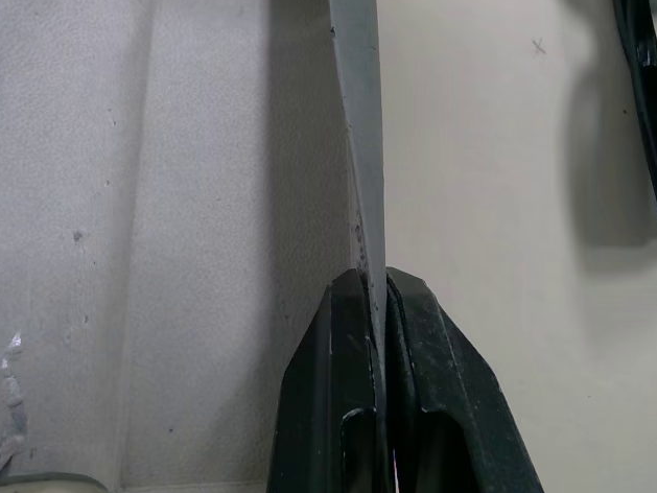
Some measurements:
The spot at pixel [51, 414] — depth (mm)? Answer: 93 mm.
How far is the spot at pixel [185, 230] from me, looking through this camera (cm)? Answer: 10.8 cm.
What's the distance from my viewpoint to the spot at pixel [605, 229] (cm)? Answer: 10.9 cm.
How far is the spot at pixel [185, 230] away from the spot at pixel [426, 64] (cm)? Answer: 8.3 cm.
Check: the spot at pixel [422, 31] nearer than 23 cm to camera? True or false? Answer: True.
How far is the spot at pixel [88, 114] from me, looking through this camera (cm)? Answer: 11.7 cm.
